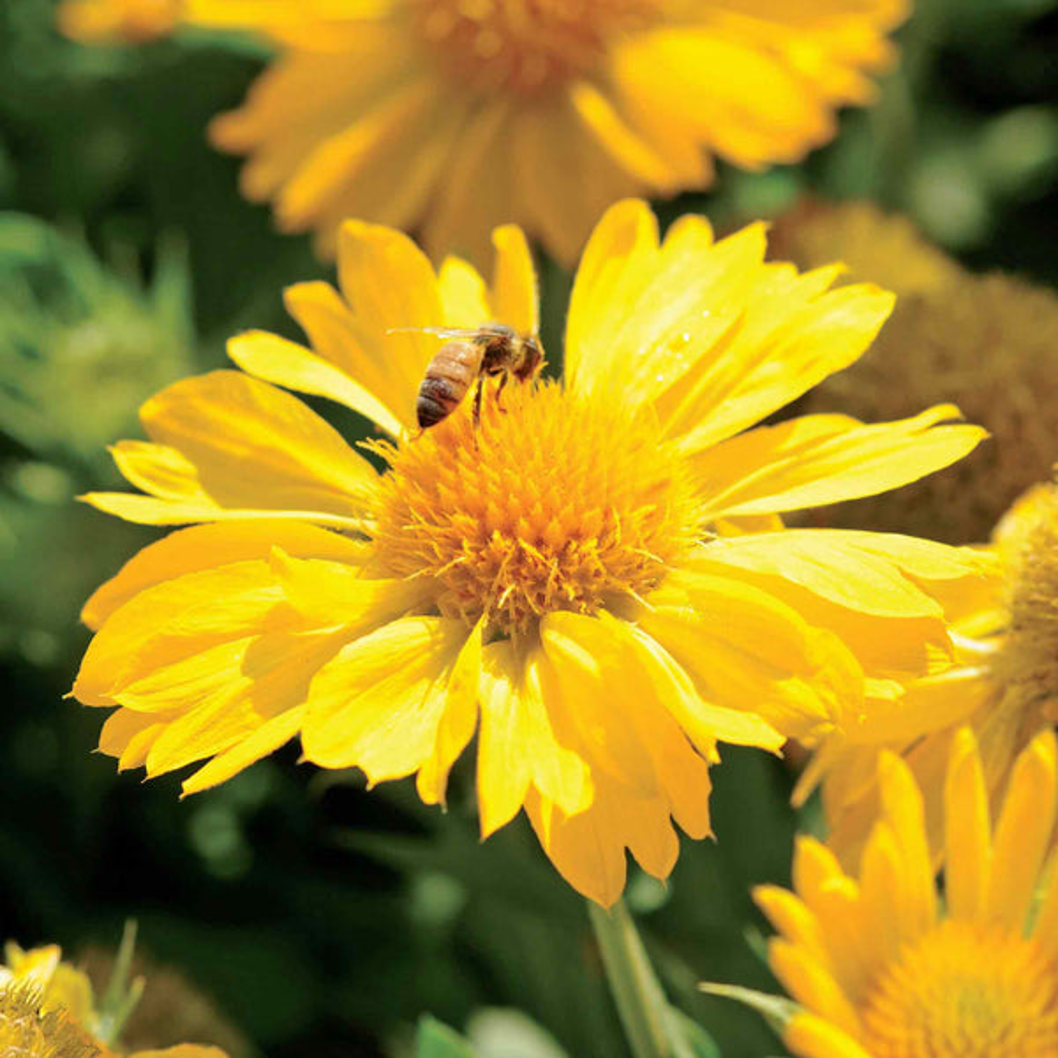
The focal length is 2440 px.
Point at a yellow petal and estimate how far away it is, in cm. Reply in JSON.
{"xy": [826, 462], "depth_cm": 21.7}
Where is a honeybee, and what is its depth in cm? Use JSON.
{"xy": [473, 367], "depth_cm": 22.0}
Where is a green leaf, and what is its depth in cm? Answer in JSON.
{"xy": [755, 1002], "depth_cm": 19.6}
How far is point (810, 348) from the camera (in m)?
0.222
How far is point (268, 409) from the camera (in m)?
0.228
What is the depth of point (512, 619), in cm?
21.1
